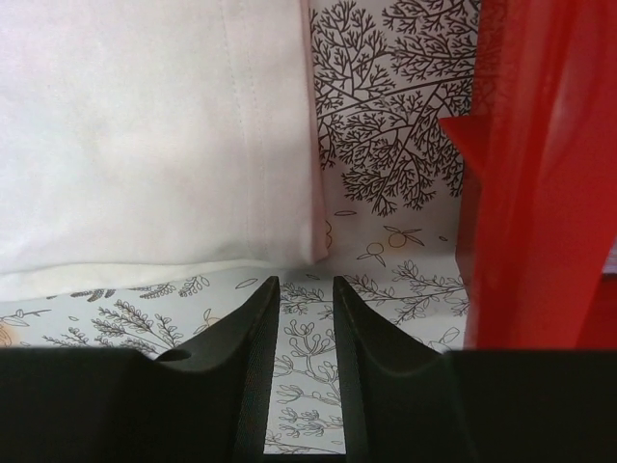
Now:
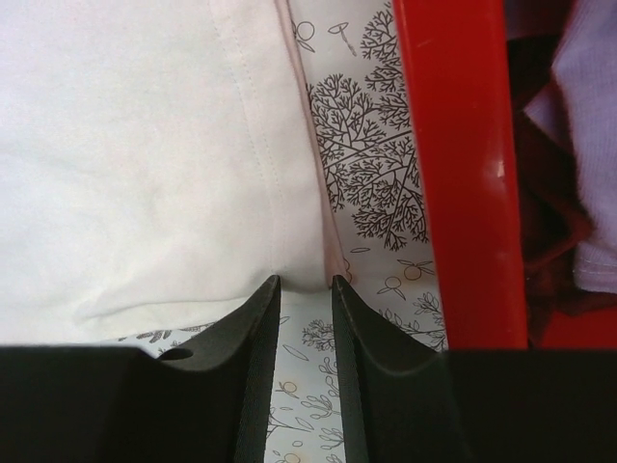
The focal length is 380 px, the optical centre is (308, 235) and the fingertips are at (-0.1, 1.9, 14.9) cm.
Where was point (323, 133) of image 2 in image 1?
[321, 75]
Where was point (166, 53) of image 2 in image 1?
out of view
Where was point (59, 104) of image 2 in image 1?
out of view
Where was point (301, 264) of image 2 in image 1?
[283, 235]
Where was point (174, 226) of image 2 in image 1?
[123, 173]
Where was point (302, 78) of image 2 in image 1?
[305, 1]
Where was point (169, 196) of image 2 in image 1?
[117, 134]
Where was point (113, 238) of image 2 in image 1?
[38, 181]
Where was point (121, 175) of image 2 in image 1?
[49, 100]
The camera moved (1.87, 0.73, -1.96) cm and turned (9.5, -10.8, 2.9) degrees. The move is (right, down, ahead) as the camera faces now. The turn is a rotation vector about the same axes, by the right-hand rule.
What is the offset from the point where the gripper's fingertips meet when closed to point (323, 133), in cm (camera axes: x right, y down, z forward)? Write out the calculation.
In image 1: (321, 75)
Lens distortion: small
With the camera's turn undone = (321, 75) rotated by (-9.5, 10.8, -2.9) degrees = (385, 140)
Disparity in x = 385 - 323 = 62 px
Pixels from centre = 385 - 308 = 77 px
Depth = (focal length · move right - pixels from centre · move ahead) / disparity = (380 · 1.87 - 77 · (-1.96)) / 62 = (710.6 - (-150.92)) / 62 = 861.52 / 62 = 13.9 cm
Right of the camera = (x - centre x) · depth / focal length = (323 - 308) · 13.9 / 380 = 0.5 cm
Down from the camera = (y - centre y) · depth / focal length = (133 - 235) · 13.9 / 380 = -3.7 cm
Offset = (right, down, depth) - fingertips = (0.5, -3.7, 13.9) - (-0.1, 1.9, 14.9) = (0.6, -5.6, -1.0) cm
Between the fingers? no
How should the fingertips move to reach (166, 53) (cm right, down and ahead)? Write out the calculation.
In image 1: out of view, so can't triangulate
Depth by eye ≈ 13.6 cm
Right of the camera = (x - centre x) · depth / focal length = (166 - 308) · 13.6 / 380 = -5.1 cm
Down from the camera = (y - centre y) · depth / focal length = (53 - 235) · 13.6 / 380 = -6.5 cm
Offset = (right, down, depth) - fingertips = (-5.1, -6.5, 13.6) - (-0.1, 1.9, 14.9) = (-5.0, -8.4, -1.3) cm
Between the fingers? no
